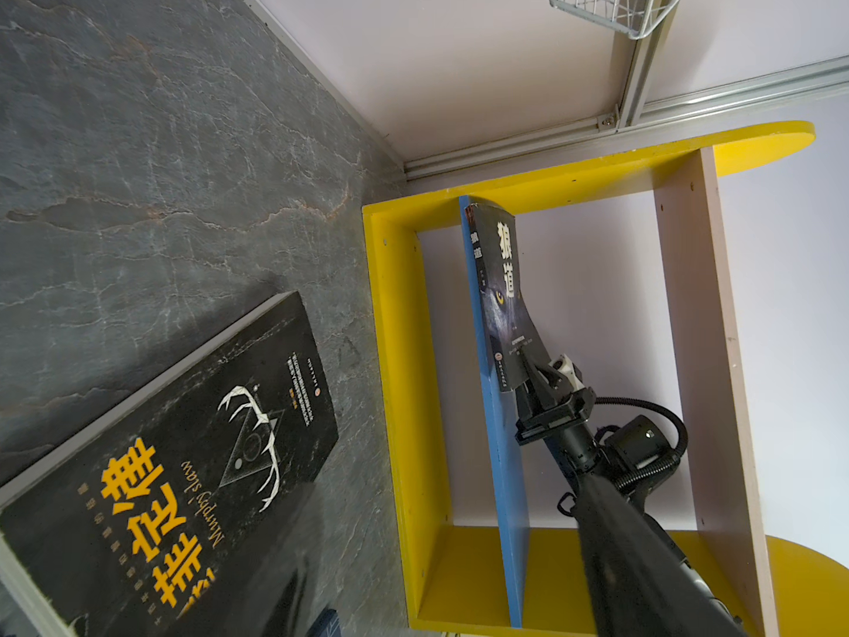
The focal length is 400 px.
(1) Tell me the up/down offset of the black book located at (106, 535) relative to the end effector's line of sight in the wrist image. (Unit: cm)
Solution: down by 9.4
(2) does the tool need to go right to center on the black book located at (106, 535)
Answer yes or no.
Solution: no
(3) What distance along the pointing axis separates the jaws from the black book located at (106, 535)? (Unit: cm) Leave out the unit.
Solution: 5.5
